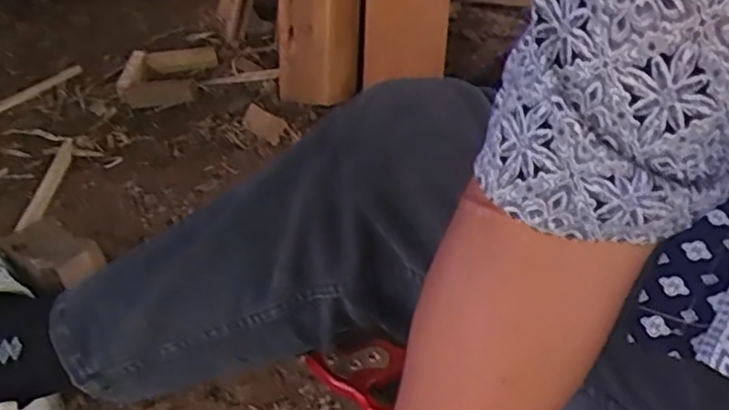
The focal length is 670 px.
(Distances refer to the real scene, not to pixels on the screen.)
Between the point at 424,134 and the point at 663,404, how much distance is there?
221mm

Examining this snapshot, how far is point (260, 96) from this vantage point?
1.11 m

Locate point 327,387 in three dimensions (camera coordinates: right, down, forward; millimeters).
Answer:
(-35, 174, 636)

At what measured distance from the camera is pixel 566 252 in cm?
26.7

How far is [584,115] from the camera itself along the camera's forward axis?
9.63 inches

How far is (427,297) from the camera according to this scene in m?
0.30

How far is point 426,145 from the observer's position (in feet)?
1.48

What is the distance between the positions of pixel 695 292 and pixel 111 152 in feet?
2.99

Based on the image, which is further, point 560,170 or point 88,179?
point 88,179

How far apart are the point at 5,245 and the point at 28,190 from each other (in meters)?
0.26

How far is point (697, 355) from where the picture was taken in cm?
32.4

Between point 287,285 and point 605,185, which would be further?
point 287,285

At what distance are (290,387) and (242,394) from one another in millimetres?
47

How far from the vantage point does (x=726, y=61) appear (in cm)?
21.9

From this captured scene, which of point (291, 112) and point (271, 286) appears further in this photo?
point (291, 112)

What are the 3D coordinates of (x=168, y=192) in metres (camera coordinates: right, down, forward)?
(-0.272, -0.017, 0.927)

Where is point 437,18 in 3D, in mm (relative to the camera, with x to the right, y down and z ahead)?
(122, -313, 1120)

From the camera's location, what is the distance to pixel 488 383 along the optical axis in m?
0.28

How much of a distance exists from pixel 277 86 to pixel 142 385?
608 millimetres

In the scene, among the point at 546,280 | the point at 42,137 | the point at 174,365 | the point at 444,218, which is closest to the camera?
the point at 546,280

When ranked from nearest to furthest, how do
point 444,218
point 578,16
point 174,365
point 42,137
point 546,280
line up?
point 578,16 < point 546,280 < point 444,218 < point 174,365 < point 42,137

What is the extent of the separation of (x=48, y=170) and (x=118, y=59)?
41.6 cm

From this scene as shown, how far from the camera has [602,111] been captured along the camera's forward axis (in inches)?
9.48
